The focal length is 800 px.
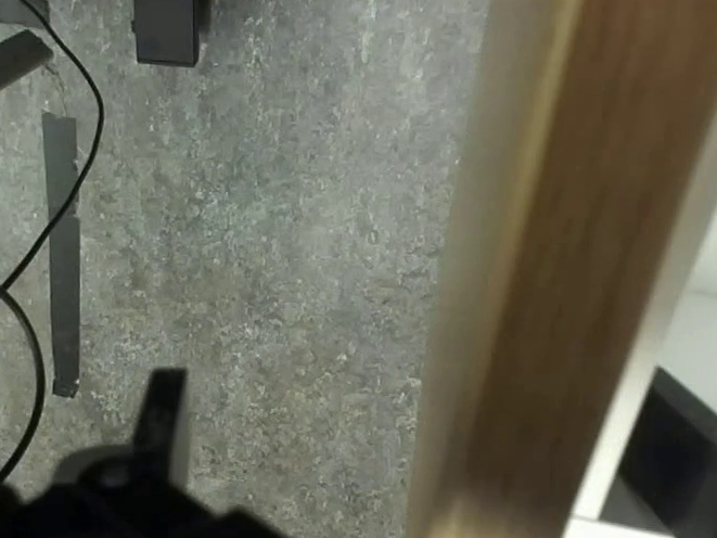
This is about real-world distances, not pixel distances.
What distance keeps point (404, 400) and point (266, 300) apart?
25.2cm

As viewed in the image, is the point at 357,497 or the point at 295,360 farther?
the point at 357,497

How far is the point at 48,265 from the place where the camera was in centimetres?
114.4

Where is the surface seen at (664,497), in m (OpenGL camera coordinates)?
(0.053, -0.040, -0.148)

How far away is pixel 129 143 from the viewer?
3.355 ft

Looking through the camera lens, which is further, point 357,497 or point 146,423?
point 357,497

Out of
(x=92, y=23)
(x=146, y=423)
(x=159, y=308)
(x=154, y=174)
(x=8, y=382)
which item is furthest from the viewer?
(x=8, y=382)

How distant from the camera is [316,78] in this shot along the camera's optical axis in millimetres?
948

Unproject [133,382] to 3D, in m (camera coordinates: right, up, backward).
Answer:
(-0.360, -0.182, -1.237)

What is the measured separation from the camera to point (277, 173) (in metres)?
1.01

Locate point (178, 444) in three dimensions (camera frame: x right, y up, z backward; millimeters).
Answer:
(-31, -30, -132)

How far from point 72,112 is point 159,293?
0.29 m

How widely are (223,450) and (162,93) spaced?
60.3 centimetres

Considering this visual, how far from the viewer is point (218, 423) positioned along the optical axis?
49.34 inches

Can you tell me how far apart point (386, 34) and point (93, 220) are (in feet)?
1.58

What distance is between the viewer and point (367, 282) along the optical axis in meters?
1.08

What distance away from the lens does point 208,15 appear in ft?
3.04

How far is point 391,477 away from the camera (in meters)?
1.27

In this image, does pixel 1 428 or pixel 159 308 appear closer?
pixel 159 308

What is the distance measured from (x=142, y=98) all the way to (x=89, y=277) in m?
0.30

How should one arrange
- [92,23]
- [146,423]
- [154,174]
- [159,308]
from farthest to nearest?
1. [159,308]
2. [154,174]
3. [92,23]
4. [146,423]

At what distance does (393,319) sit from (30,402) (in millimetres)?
662

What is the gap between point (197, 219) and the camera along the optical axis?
3.491 ft
